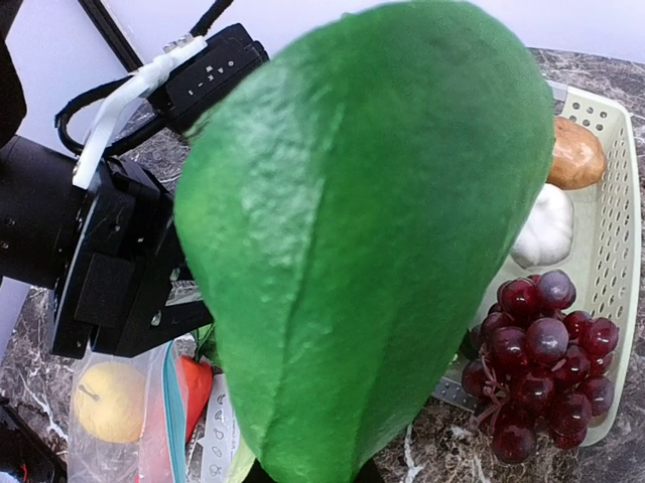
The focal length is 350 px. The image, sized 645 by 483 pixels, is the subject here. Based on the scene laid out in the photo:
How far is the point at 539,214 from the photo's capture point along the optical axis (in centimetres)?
24.5

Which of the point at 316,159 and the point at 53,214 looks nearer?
the point at 316,159

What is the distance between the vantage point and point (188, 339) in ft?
0.934

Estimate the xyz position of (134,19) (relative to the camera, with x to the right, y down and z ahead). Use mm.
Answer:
(-386, -481, 569)

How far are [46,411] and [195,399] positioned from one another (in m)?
0.272

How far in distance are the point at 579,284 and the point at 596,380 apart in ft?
0.488

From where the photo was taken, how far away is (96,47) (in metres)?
0.574

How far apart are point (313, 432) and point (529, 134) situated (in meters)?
0.072

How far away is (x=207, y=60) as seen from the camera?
0.386ft

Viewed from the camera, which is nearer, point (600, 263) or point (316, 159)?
point (316, 159)

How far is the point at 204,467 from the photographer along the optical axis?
0.235 m

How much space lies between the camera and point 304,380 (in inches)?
2.23

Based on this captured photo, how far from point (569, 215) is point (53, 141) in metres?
0.795

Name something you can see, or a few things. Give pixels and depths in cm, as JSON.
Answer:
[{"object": "leaf", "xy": [373, 221], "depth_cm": 5.0}, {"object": "white bulb", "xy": [544, 226], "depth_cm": 24.2}]

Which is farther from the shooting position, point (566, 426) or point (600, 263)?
point (600, 263)

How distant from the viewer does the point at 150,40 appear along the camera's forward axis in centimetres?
61.5

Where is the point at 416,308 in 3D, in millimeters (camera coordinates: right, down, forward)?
(18, 11, 57)

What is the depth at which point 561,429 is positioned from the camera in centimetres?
10.8
